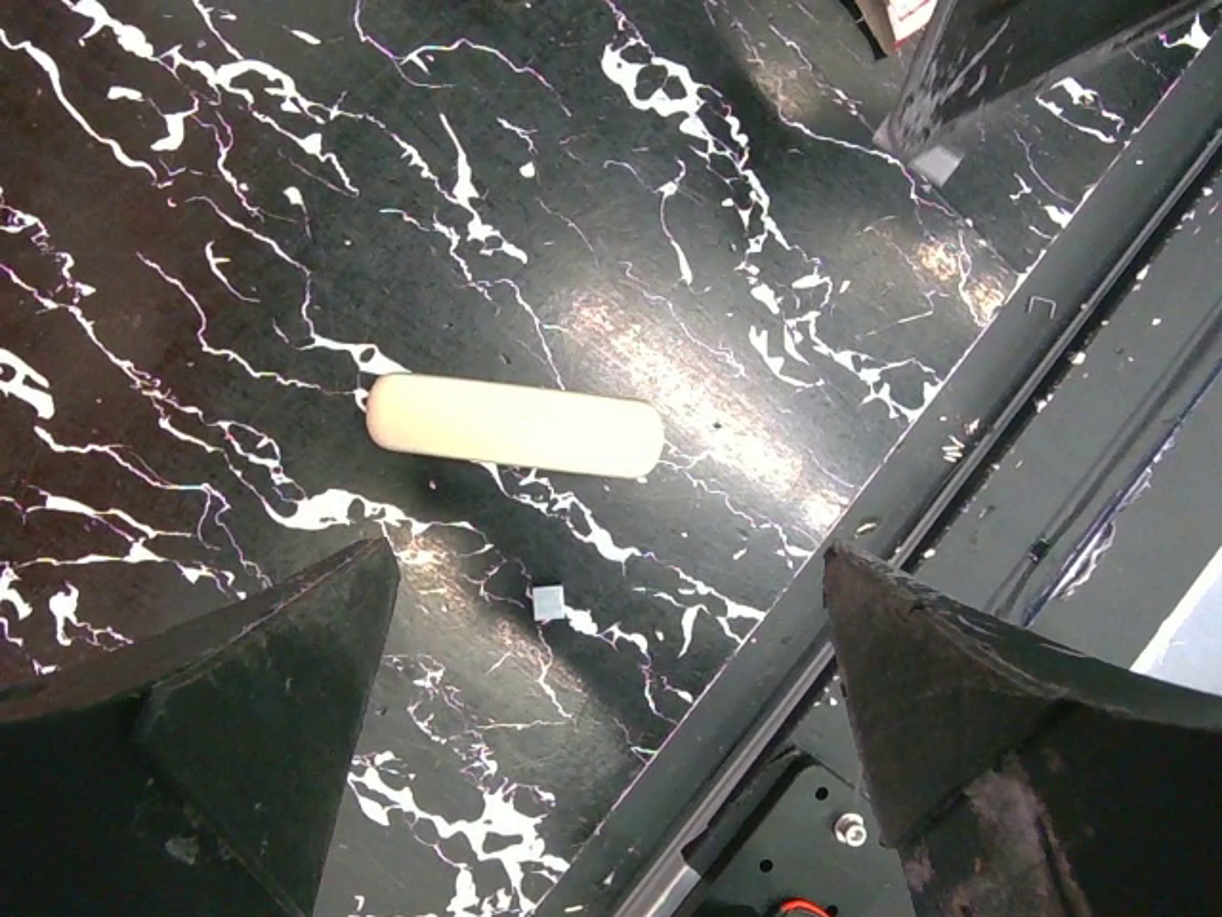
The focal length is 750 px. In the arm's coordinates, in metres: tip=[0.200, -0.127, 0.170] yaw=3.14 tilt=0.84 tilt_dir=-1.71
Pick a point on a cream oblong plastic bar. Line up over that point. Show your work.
Cream oblong plastic bar: at (430, 415)
Where the gripper would land: (550, 496)
Offset right in the image: about -0.045 m
Offset up in the image: about 0.032 m
Image right, in the arm's axes = (cos(yaw), sin(yaw)) = (cos(3.14), sin(3.14)) = (-1.000, 0.002)
Image up, in the arm's axes = (-sin(yaw), cos(yaw)) = (-0.002, -1.000)
Move = offset right * image right + offset up * image up = -0.045 * (-1.000, 0.002) + 0.032 * (-0.002, -1.000) = (0.045, -0.032) m
New position = tip + move = (0.200, -0.127) + (0.045, -0.032) = (0.245, -0.159) m
Length of the move = sqrt(0.045^2 + (-0.032)^2) = 0.055 m
Lined up already (within 0.02 m)? 0.055 >= 0.02, so no
